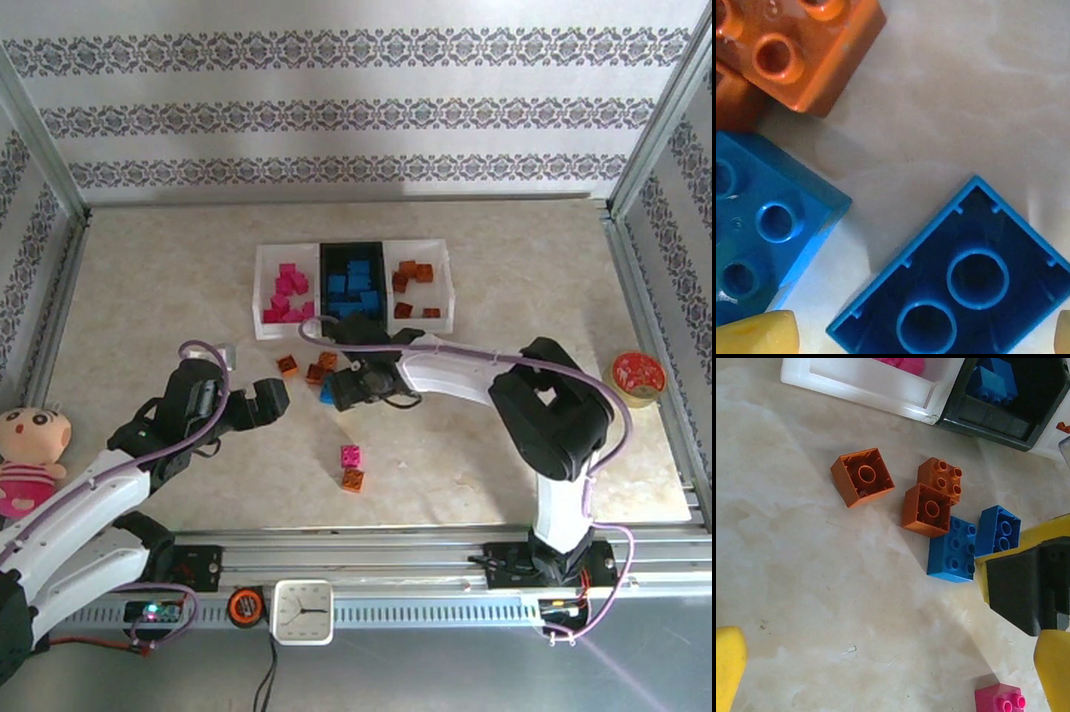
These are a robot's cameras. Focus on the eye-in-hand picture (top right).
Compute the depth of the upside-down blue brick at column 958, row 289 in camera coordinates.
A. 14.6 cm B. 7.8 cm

B

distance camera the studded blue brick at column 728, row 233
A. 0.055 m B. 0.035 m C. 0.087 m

C

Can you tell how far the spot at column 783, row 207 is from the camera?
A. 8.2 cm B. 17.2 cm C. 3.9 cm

A

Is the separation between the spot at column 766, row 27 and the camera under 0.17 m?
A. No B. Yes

B

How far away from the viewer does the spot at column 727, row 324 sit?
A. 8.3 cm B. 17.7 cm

A

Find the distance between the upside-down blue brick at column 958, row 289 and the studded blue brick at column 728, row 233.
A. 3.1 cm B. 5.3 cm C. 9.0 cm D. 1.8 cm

B

